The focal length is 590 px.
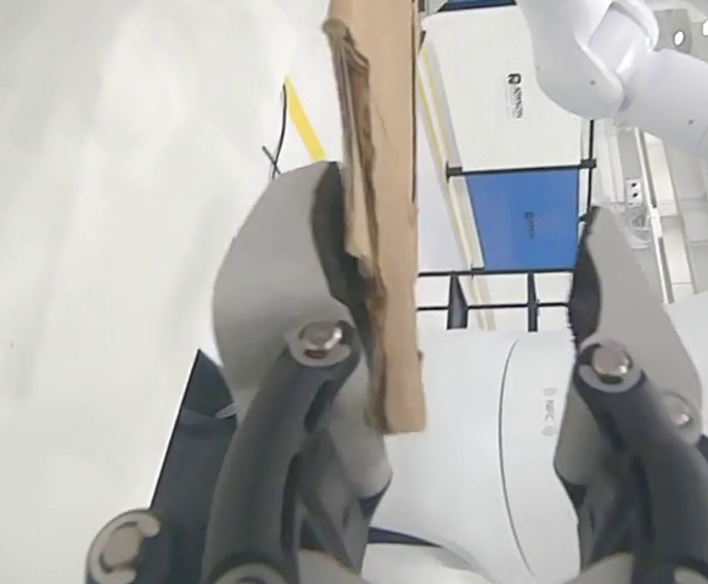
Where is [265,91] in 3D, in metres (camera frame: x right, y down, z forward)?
(-0.080, -0.179, 0.529)

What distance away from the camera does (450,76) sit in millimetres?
3779

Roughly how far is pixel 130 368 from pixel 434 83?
12.529 feet

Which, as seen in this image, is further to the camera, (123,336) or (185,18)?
(185,18)

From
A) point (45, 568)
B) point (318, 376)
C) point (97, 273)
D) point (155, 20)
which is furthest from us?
point (155, 20)

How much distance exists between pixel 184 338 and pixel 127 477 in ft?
0.30

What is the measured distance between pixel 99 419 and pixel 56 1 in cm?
21.2

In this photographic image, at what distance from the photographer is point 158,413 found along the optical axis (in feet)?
1.27

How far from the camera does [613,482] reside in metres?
0.08

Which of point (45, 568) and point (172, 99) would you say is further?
point (172, 99)

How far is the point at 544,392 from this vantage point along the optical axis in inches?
18.11

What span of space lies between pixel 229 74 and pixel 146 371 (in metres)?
0.23

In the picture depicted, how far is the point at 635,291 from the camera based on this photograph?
0.326 feet

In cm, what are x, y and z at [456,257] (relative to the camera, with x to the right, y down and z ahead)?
(75.9, -25.3, 431.3)

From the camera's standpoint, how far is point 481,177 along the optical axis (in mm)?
3887

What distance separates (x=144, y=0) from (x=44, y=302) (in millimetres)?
191

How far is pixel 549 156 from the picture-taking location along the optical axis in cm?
392.3

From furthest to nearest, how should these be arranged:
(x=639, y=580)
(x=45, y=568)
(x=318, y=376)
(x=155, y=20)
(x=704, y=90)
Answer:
1. (x=704, y=90)
2. (x=155, y=20)
3. (x=45, y=568)
4. (x=318, y=376)
5. (x=639, y=580)

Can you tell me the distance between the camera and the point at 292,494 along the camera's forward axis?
0.256 feet

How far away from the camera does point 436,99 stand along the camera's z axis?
3900 millimetres

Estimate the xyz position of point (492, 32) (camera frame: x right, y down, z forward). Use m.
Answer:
(0.849, -1.641, 3.458)

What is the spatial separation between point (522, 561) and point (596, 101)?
1.291 ft

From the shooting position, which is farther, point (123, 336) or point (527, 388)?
point (527, 388)
